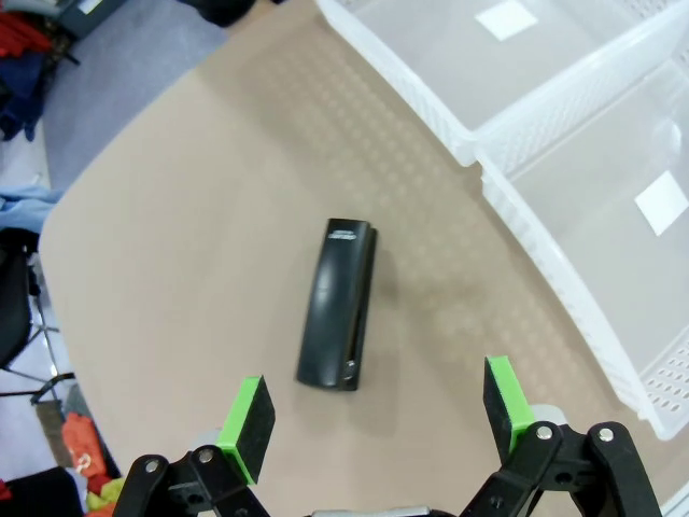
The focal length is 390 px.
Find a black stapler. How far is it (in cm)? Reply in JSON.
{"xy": [338, 306], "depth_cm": 23.7}
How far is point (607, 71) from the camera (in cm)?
20.8
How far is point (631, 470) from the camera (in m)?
0.07
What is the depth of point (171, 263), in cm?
32.7
